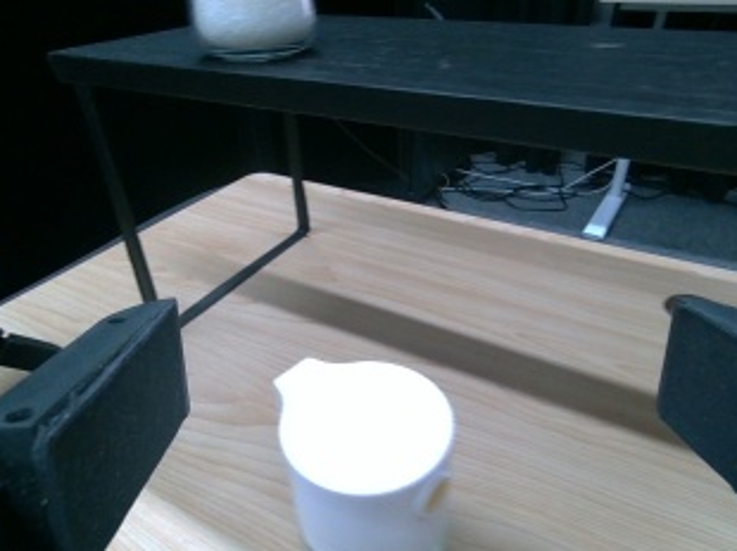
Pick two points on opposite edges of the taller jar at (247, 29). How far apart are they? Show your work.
Real span ≈ 6.5 cm
Edge pixels: (193, 29), (315, 29)
Span in the image = 315 − 193 = 122 px
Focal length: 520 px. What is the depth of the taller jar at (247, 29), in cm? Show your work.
Depth = focal length × real span ÷ span in the image = 520 × 6.5 ÷ 122 = 27.7 cm
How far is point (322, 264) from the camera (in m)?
0.501
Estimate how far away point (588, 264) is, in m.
0.490
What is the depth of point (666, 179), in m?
2.154
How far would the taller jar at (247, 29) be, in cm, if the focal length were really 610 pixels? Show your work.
Depth = focal length × real span ÷ span in the image = 610 × 6.5 ÷ 122 = 32.5 cm
